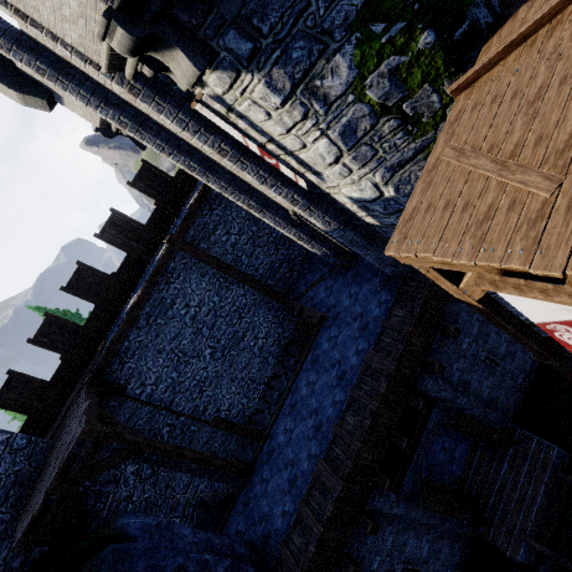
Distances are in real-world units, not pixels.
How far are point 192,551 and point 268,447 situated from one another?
3253 mm

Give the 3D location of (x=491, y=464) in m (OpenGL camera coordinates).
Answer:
(6.12, -5.23, -11.83)

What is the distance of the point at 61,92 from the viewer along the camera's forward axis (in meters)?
10.1

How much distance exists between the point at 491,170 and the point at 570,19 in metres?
2.32

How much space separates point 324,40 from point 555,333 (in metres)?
5.23

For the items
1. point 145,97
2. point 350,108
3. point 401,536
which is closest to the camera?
point 350,108

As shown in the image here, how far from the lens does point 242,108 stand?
7.04 meters

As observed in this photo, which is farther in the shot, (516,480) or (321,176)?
(516,480)

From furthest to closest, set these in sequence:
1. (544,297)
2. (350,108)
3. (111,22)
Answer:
1. (350,108)
2. (111,22)
3. (544,297)

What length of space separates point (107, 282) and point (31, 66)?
23.4 ft

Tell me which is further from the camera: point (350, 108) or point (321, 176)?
point (321, 176)

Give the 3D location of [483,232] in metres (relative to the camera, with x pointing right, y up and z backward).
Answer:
(2.19, 0.60, -4.22)

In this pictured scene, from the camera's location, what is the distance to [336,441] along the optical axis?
10.4 meters

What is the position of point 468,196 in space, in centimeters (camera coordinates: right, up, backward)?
(224, 111, -464)

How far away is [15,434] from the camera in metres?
11.9

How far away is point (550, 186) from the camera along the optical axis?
12.3 feet

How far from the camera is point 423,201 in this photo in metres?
5.29

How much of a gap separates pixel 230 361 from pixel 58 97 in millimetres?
10130

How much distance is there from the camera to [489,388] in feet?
38.4

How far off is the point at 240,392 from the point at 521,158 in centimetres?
1374

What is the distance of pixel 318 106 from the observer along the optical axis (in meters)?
6.52

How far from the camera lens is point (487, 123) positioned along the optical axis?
492 centimetres

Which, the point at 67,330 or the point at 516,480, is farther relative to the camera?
the point at 67,330
